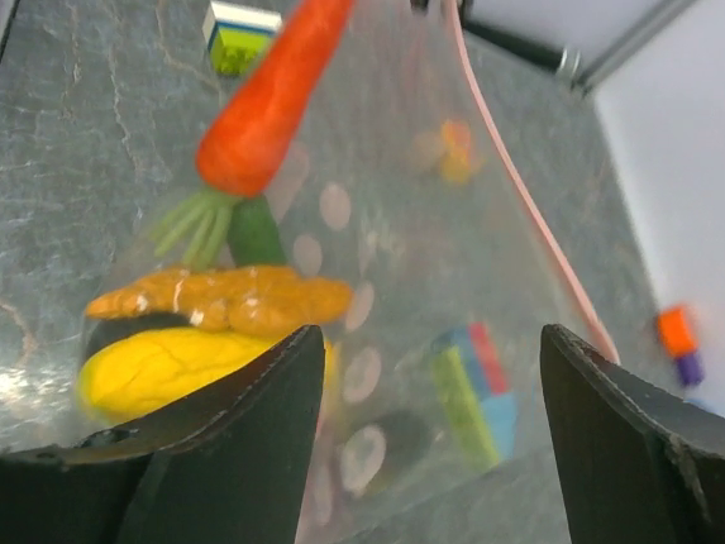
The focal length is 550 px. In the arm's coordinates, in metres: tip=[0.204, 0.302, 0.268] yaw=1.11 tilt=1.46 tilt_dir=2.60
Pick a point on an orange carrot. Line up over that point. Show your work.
Orange carrot: at (244, 144)
Going straight down, the gripper lands at: (196, 482)
Offset right in the picture ≈ -0.042 m (measured in the arm's xy plane; from this camera angle, the point appears right of the landing spot)
Offset up in the picture ≈ 0.137 m
Picture right, in the arm's axes = (cos(yaw), sin(yaw)) = (cos(1.11), sin(1.11)) = (0.445, 0.896)
Picture up, in the arm's axes = (-sin(yaw), cos(yaw)) = (-0.896, 0.445)
Move = offset right × picture right + offset up × picture up = -0.042 × (0.445, 0.896) + 0.137 × (-0.896, 0.445) = (-0.141, 0.023) m
Goal = tip + move = (0.204, 0.302) + (-0.141, 0.023) = (0.063, 0.325) m
Length of the move = √((-0.141)² + 0.023²) = 0.143 m
Lined up before moving (within 0.02 m)? 0.143 ≥ 0.02, so no
